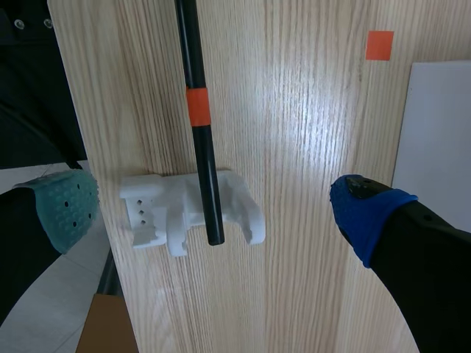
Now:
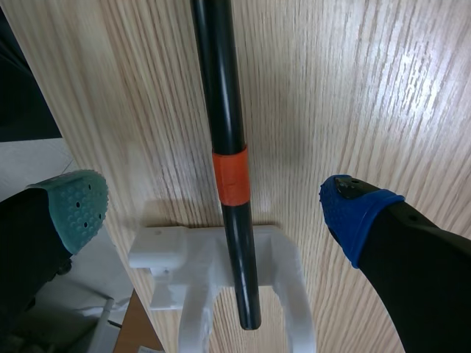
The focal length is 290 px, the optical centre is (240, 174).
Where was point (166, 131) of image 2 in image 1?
[150, 93]
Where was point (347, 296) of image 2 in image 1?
[288, 240]
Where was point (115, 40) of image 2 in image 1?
[121, 29]
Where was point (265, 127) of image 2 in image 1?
[216, 90]
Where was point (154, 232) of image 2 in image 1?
[137, 176]
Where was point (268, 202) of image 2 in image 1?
[222, 150]
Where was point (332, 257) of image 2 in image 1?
[271, 199]
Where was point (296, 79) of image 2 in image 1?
[233, 57]
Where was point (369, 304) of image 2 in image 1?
[305, 247]
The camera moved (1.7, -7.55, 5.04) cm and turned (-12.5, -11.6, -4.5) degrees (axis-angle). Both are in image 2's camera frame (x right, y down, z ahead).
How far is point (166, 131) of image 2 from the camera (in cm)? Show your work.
In image 1: (150, 93)
Lens distortion: small
With the camera's turn undone = (150, 93) rotated by (12.5, 11.6, 4.5) degrees = (216, 19)
Disparity in y = 19 - 131 = -112 px
Pixels from centre = 19 - 174 = -155 px
Depth = (focal length × move down - pixels from centre × move ahead) / disparity = (290 × (-7.55) - (-155) × 5.04) / (-112) = (-2189.5 - (-781.2)) / (-112) = -1408.3 / (-112) = 12.6 cm
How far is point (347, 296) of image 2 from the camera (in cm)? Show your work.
In image 1: (288, 240)
Lens distortion: small
With the camera's turn undone = (288, 240) rotated by (12.5, 11.6, 4.5) degrees = (346, 183)
Disparity in y = 183 - 296 = -113 px
Pixels from centre = 183 - 174 = 9 px
Depth = (focal length × move down - pixels from centre × move ahead) / disparity = (290 × (-7.55) - 9 × 5.04) / (-113) = (-2189.5 - 45.36) / (-113) = -2234.86 / (-113) = 19.8 cm
